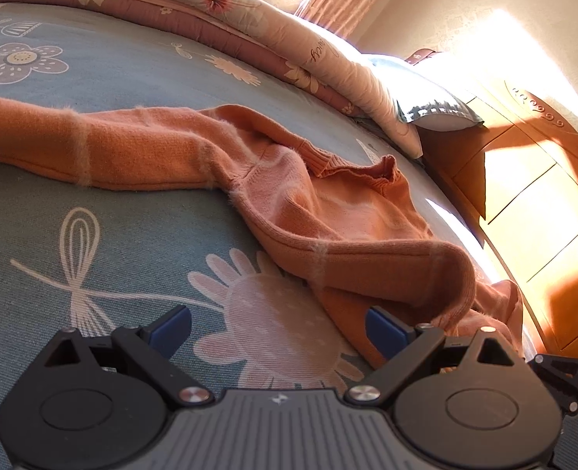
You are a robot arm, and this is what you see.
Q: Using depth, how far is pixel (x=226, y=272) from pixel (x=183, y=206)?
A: approx. 6.7 centimetres
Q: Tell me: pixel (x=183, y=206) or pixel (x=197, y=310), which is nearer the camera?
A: pixel (x=197, y=310)
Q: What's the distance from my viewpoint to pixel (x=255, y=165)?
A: approx. 31.8 centimetres
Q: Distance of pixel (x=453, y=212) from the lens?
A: approx. 90.8 centimetres
